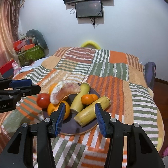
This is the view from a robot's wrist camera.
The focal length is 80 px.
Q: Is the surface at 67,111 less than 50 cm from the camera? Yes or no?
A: Yes.
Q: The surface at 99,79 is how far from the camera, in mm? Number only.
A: 353
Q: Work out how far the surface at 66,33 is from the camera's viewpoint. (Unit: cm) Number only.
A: 117.0
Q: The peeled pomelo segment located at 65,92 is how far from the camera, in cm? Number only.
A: 21.8
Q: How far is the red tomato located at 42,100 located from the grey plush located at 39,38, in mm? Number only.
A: 1540
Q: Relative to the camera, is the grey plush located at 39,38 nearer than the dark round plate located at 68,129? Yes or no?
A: No.
